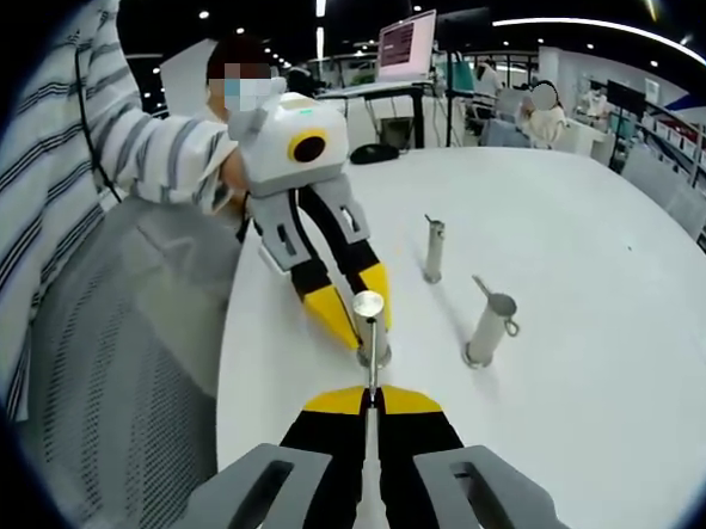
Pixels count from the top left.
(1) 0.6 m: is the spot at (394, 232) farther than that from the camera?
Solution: Nope.
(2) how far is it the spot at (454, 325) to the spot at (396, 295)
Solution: Roughly 0.062 m.
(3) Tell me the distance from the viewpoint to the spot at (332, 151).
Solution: Roughly 0.162 m.
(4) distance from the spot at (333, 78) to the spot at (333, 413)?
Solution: Roughly 5.517 m.
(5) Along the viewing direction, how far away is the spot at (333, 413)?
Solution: Roughly 0.079 m.
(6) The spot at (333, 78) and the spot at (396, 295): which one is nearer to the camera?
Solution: The spot at (396, 295).
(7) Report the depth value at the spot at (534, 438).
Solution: Roughly 0.111 m.
